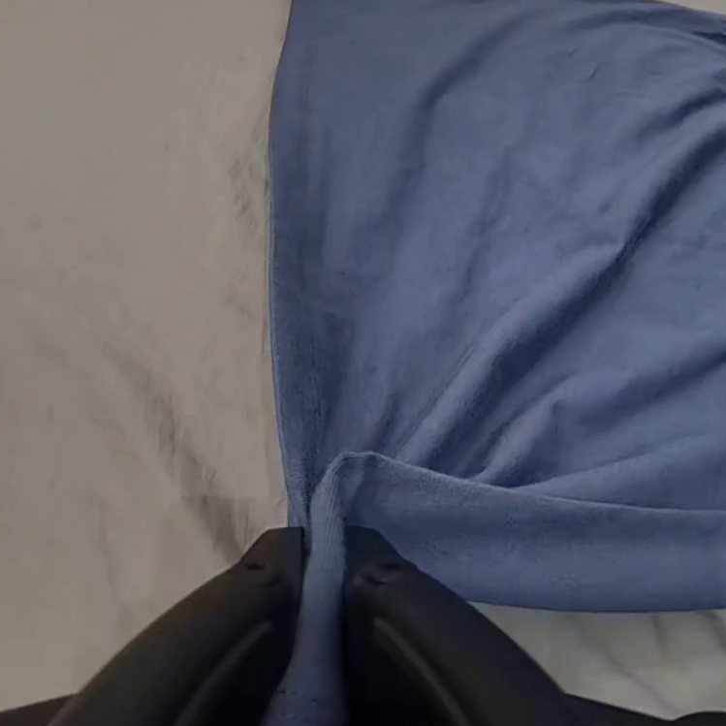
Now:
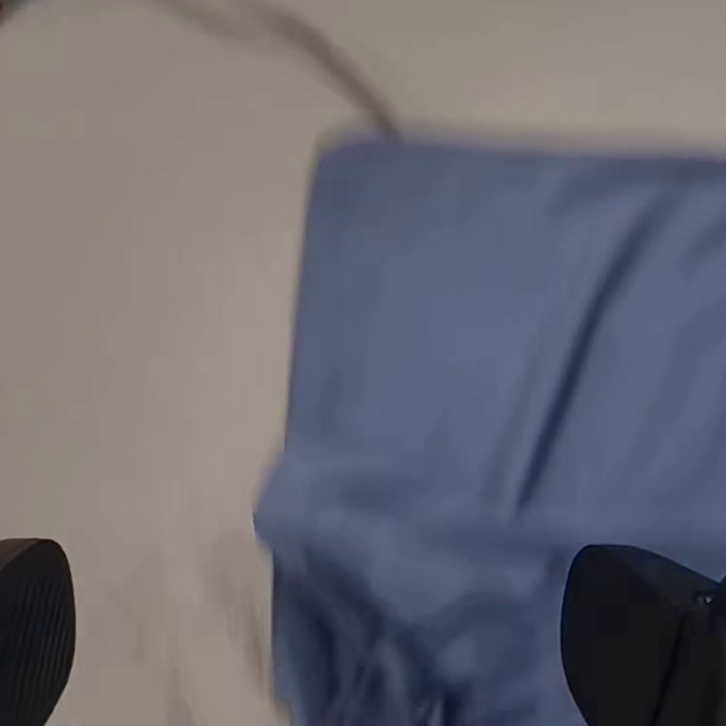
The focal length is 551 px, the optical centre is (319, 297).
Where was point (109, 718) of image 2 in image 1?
[26, 543]
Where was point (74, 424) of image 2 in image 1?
[24, 270]
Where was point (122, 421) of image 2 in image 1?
[70, 264]
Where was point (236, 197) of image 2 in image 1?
[196, 85]
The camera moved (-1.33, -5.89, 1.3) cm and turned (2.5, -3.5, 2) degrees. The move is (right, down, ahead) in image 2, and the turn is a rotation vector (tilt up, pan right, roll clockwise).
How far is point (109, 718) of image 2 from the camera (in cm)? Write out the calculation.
Match in image 1: (26, 543)
Lens distortion: too large to triangulate
Estimated depth ≈ 15.9 cm
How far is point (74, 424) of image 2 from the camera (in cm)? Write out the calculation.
Match in image 1: (24, 270)
Lens distortion: too large to triangulate
Estimated depth ≈ 24.6 cm
